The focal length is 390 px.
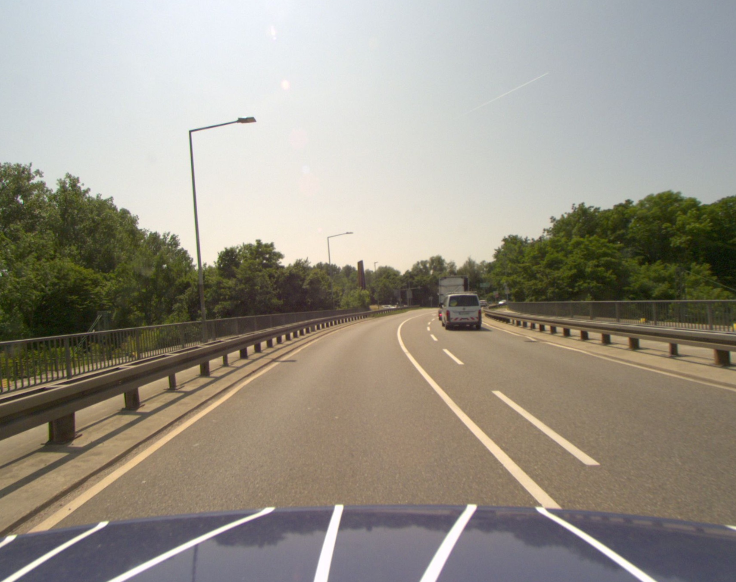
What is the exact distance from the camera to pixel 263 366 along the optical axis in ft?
33.1

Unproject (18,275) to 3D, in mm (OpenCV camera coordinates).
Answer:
(-35496, -1553, 37179)

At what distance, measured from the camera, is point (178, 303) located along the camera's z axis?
42345 millimetres

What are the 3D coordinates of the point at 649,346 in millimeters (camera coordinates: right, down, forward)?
(6434, 1296, 9536)

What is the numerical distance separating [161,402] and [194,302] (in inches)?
1524

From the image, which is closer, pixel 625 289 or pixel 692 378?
pixel 692 378

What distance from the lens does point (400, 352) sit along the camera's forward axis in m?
13.0

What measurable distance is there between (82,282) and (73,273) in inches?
155

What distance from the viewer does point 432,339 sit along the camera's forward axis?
16.8 meters

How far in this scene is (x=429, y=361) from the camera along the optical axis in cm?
1096

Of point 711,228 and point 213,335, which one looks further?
point 711,228

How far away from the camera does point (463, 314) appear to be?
1999cm

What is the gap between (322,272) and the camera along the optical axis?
40824 mm

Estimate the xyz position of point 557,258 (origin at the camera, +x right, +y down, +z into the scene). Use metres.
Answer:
(24.86, -4.24, 54.53)

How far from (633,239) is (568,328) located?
61966 millimetres

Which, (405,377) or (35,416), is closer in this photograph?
(35,416)

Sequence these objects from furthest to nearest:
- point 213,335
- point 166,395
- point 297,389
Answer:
1. point 213,335
2. point 297,389
3. point 166,395

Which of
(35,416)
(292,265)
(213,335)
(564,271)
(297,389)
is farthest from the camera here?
(564,271)

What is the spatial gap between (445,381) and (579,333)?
22.4 ft

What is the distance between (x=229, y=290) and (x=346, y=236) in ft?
42.7

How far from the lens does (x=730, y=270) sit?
64.3 metres

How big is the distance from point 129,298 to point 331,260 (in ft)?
78.4

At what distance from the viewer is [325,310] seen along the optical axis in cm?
4176
